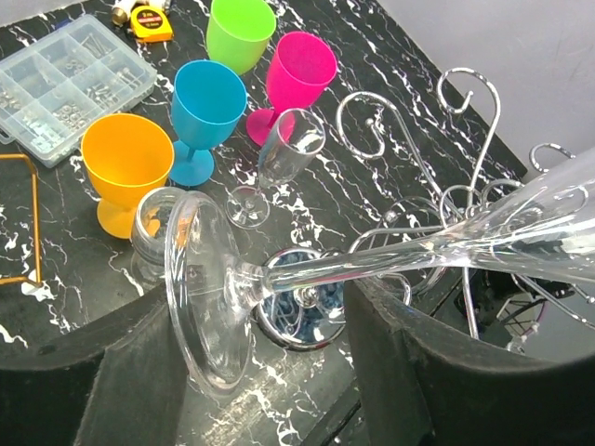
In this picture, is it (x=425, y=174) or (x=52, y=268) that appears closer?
(x=52, y=268)

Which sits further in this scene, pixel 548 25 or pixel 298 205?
pixel 548 25

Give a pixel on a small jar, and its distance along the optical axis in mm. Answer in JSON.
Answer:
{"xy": [154, 218], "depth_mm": 368}

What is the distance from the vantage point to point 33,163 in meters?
0.492

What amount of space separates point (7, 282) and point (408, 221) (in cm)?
58.0

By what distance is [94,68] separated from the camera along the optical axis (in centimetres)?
53.6

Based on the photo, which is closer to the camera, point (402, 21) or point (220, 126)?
point (220, 126)

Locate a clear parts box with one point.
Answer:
(61, 84)

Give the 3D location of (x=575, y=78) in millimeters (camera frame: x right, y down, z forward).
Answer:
(483, -251, 720)

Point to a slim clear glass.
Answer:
(284,158)

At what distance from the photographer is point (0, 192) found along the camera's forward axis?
47.2 centimetres

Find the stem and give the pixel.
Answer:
(326, 268)

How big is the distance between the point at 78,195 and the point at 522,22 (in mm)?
783

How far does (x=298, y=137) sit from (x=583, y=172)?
0.345m

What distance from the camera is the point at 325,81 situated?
0.534 meters

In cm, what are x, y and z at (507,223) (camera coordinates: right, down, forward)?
(6.1, 0.0, 12.0)

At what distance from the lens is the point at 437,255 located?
12.4cm

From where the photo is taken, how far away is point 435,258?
0.125 metres

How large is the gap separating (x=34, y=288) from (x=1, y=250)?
2.39 inches

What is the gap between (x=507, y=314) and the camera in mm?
705

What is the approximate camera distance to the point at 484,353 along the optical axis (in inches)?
2.86
